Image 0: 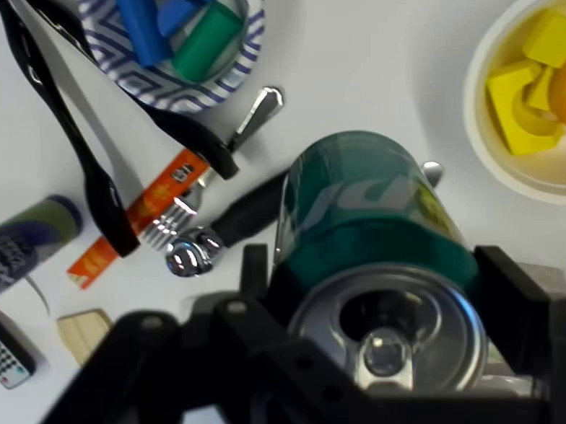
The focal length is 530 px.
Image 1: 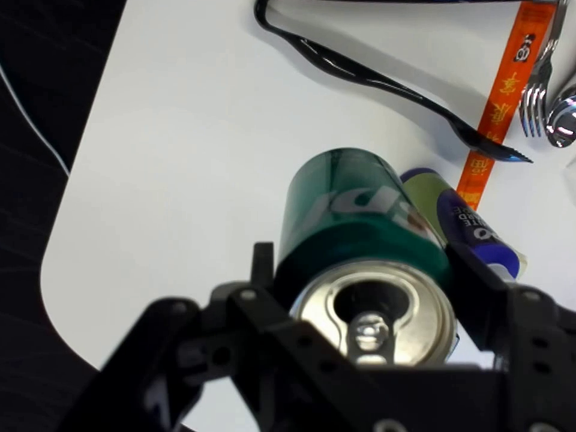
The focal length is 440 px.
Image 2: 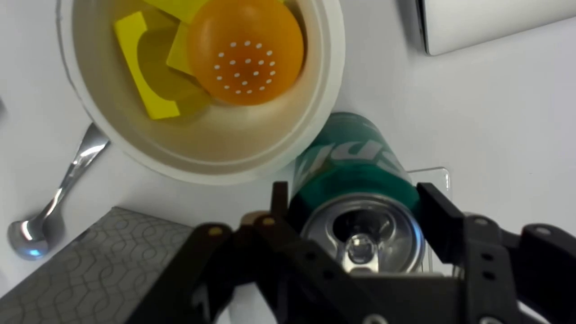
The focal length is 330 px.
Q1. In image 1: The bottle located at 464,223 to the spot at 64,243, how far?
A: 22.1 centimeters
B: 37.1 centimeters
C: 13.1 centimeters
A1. B

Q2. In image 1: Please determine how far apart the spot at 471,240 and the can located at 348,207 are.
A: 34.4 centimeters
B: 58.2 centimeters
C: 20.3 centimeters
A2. C

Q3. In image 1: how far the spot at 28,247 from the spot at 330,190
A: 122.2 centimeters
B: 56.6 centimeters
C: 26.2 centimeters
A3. A

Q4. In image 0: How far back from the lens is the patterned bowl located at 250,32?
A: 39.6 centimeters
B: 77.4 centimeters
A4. A

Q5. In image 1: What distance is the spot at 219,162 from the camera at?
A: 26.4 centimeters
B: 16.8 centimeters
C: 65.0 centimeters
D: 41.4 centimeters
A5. D

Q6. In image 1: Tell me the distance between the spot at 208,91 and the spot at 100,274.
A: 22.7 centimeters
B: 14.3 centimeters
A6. A

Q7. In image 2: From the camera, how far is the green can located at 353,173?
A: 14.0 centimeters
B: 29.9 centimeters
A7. A

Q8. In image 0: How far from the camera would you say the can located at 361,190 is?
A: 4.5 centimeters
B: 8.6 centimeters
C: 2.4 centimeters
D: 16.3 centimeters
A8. D

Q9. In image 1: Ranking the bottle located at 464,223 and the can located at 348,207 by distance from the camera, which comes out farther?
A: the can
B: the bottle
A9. B

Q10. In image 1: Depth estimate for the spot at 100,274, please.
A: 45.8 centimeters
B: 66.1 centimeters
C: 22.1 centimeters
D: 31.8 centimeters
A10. A

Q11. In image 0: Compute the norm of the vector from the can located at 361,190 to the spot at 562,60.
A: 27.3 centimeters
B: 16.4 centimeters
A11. A

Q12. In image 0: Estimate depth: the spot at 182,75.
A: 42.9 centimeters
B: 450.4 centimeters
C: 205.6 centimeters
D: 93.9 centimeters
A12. A

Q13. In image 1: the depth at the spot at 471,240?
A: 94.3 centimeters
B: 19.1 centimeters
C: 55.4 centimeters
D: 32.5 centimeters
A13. D

